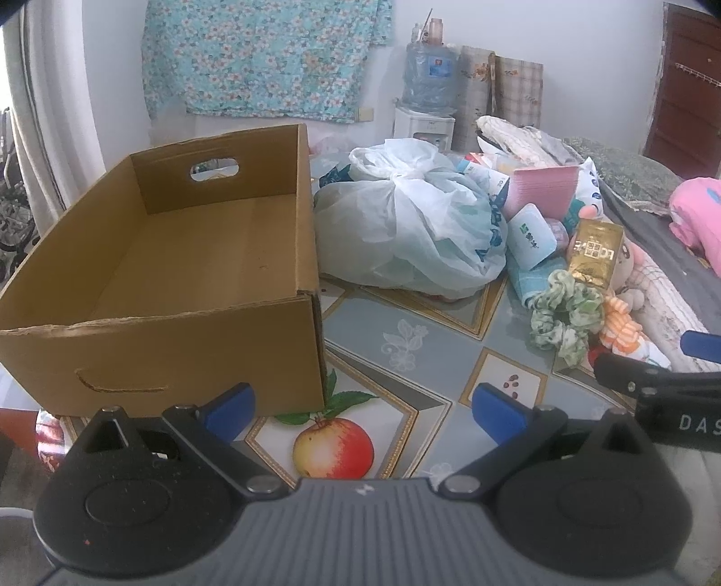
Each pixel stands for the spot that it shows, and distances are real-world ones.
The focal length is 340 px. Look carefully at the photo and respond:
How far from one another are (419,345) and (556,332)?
130 millimetres

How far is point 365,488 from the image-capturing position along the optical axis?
0.199ft

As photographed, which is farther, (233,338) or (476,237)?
(476,237)

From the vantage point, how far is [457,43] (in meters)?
1.330

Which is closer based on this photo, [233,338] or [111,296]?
[233,338]

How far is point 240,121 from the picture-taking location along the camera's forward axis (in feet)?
5.057

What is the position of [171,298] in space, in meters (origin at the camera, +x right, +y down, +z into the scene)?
(-0.206, -0.011, 0.322)

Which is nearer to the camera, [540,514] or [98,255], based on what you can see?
[540,514]

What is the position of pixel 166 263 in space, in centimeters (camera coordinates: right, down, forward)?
(-24.3, -5.5, 36.4)

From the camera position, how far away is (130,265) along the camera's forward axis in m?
0.360

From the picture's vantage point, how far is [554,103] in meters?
1.568

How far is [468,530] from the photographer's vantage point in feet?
0.155

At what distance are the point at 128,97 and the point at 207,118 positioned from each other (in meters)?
0.485

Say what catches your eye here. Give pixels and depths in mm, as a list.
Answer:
- box (180,253): 380 mm
- bag (414,225): 298 mm

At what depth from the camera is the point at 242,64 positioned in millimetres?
1317

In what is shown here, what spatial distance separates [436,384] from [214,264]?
0.910 ft

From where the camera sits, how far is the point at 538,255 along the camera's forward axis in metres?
0.334

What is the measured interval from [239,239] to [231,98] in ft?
5.057
